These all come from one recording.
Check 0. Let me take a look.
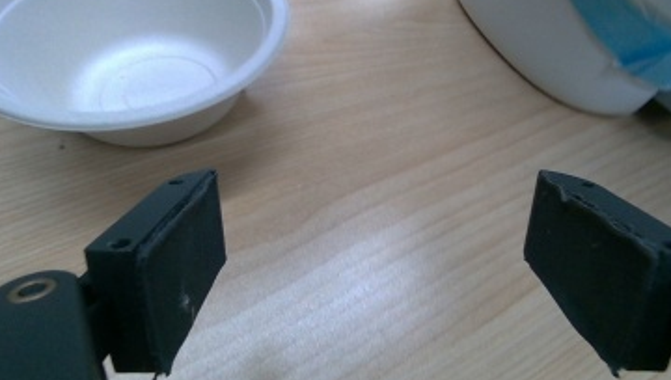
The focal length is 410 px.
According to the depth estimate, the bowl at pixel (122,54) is 22.6 centimetres from the camera.
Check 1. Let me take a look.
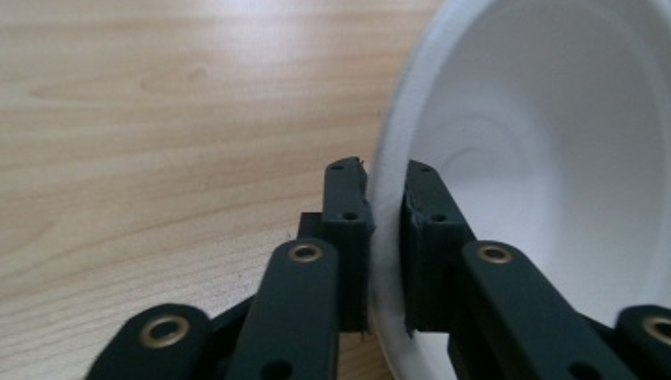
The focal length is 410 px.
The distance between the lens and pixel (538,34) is 14.8 centimetres.
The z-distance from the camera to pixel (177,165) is 15.5 centimetres.
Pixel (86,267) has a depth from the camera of 12.9 centimetres.
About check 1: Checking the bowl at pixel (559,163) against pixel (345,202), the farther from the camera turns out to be the bowl at pixel (559,163).
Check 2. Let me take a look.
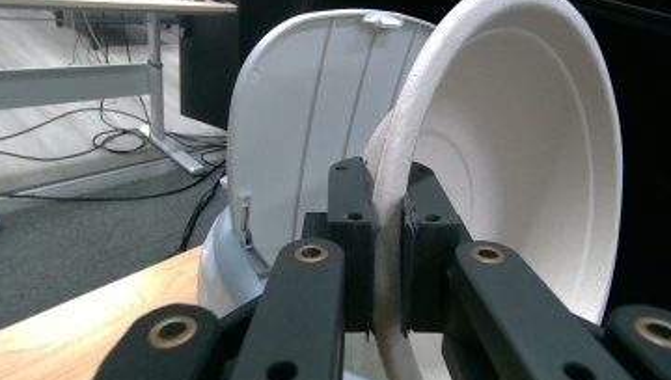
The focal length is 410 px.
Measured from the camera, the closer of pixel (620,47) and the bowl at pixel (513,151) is the bowl at pixel (513,151).
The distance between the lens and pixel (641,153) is 91.2 centimetres.
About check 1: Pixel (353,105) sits 18.8 centimetres from the camera.
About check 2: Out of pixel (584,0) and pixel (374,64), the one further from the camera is pixel (584,0).
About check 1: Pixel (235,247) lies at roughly 14.1 centimetres from the camera.
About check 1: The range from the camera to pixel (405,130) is 9.3 centimetres.
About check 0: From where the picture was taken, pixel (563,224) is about 8.9 centimetres away.
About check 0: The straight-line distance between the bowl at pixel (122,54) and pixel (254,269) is 15.0 centimetres.
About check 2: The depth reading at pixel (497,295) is 6.4 centimetres.
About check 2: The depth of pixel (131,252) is 138.9 centimetres.
